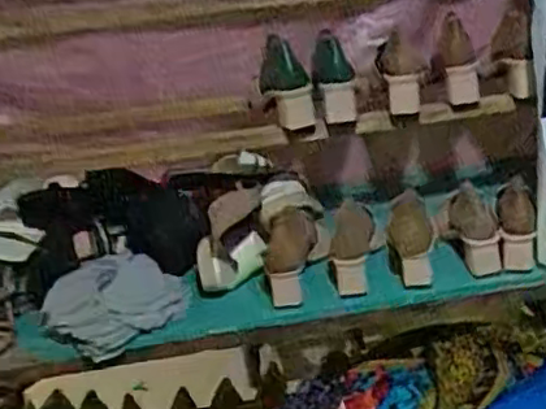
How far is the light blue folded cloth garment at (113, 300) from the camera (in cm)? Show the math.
Endpoints: (50, 332), (158, 264)
Real size ≈ 19.5 cm
Size in pixels = √((158 − 50)² + (332 − 264)²) = 128 px
Focal length ≈ 770 px
Distance = focal length × real size ÷ size in pixels = 770 × 19.5 ÷ 128 = 117.3 cm
